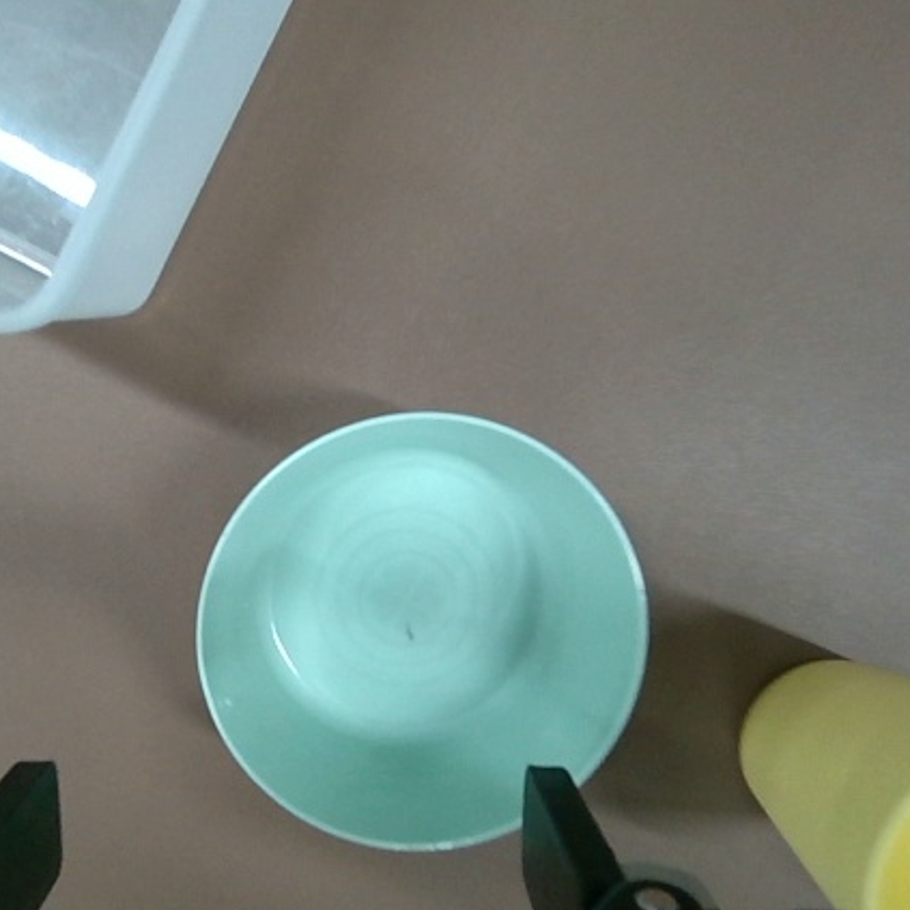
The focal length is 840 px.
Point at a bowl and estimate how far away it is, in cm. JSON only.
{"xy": [422, 624], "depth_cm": 26.5}
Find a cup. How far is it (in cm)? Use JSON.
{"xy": [883, 809], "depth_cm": 20.2}
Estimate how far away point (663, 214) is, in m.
0.248
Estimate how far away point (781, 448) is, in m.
0.259
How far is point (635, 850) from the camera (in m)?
0.279
